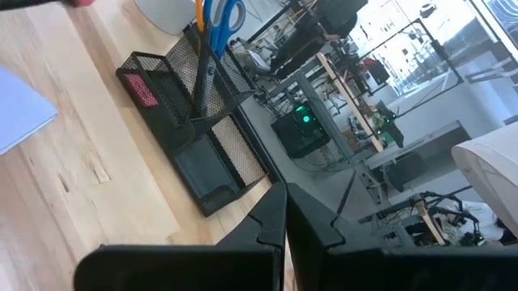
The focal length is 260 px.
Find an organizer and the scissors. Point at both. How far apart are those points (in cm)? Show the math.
Organizer: at (186, 106), depth ~ 34.4 cm
Scissors: at (222, 31), depth ~ 33.5 cm
Gap in the image plane ~ 10.6 cm
Depth gap = 34.4 - 33.5 = 0.9 cm
Distance = sqrt(gap in the image plane**2 + depth gap**2) = sqrt(10.6**2 + 0.9**2) = 10.6 cm
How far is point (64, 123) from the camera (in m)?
0.23
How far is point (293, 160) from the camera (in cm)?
290.5
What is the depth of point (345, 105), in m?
3.04
